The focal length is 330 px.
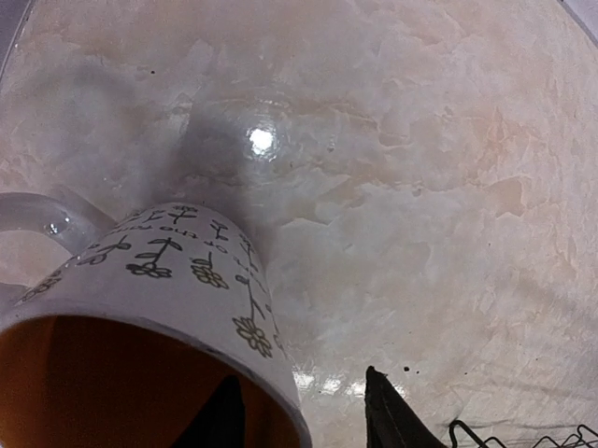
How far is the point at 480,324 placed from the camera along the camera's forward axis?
0.219 meters

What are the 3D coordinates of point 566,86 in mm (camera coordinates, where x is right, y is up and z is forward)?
(220, 114, 192)

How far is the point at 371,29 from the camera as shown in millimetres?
159

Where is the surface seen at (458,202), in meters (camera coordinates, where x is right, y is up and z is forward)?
(0.099, 0.014, 0.191)

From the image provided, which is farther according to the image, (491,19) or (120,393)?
(491,19)

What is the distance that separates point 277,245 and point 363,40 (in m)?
0.122

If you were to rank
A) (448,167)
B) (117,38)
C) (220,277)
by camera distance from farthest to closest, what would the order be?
(448,167) > (117,38) > (220,277)

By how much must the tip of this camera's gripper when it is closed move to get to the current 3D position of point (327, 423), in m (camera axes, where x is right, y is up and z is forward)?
(0.019, -0.094, 0.117)

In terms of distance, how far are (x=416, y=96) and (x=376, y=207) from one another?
0.069 metres

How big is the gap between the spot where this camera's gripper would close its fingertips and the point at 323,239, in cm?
9.6

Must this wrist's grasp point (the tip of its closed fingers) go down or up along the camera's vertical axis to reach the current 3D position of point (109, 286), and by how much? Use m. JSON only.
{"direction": "up", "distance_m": 0.039}

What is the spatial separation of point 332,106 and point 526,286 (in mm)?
209

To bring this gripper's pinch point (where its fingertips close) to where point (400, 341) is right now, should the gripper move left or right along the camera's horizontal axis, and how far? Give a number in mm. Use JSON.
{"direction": "right", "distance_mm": 66}

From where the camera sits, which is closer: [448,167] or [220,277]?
[220,277]

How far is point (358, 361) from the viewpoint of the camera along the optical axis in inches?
7.96

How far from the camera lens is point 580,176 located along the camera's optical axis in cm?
21.3

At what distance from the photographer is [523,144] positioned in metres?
0.193

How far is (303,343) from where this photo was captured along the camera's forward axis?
191mm

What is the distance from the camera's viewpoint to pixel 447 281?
20.2cm

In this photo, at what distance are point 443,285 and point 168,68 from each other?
0.682ft

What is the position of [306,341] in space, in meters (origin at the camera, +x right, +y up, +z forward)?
(0.004, -0.070, 0.191)

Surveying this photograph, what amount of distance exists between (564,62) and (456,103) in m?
0.139

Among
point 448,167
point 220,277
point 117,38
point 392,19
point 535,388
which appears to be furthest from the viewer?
point 535,388

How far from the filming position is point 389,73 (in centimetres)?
16.6

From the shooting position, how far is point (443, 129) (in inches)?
7.05

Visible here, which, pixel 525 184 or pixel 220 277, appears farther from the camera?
pixel 525 184

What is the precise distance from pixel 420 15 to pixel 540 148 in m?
0.133
